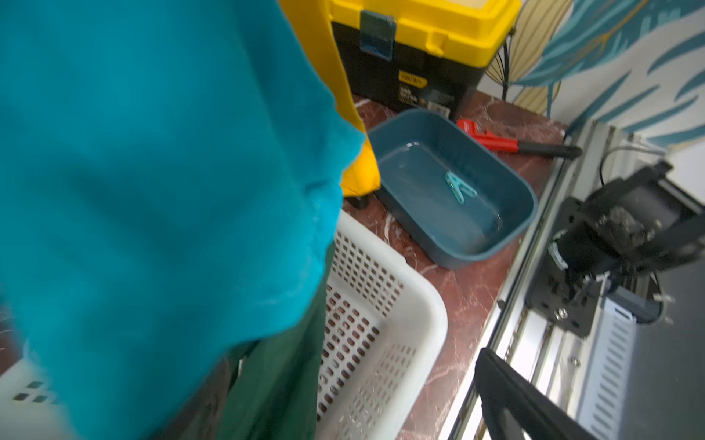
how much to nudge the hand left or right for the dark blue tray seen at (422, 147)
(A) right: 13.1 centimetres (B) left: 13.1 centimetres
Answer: (A) right: 13.1 centimetres
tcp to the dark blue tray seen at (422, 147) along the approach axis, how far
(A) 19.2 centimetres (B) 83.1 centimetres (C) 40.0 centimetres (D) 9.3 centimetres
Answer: (C) 40.0 centimetres
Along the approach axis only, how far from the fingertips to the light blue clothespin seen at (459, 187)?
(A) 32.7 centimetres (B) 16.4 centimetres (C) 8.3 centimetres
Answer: (A) 32.7 centimetres
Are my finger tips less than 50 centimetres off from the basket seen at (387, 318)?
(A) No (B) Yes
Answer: (B) Yes
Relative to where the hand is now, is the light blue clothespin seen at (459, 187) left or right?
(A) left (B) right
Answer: (B) right
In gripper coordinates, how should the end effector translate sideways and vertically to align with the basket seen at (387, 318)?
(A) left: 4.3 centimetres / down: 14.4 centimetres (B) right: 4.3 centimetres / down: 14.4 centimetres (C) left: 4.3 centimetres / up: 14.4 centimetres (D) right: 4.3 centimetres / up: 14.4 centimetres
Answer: (B) right: 4.3 centimetres / down: 14.4 centimetres
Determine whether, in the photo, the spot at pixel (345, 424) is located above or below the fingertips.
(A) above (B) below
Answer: (B) below
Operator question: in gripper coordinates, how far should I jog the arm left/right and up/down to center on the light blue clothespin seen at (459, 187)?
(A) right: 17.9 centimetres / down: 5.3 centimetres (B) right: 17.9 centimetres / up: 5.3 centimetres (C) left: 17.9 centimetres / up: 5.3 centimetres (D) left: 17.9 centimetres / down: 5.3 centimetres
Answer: (A) right: 17.9 centimetres / down: 5.3 centimetres
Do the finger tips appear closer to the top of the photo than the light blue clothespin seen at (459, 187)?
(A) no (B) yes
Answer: (A) no
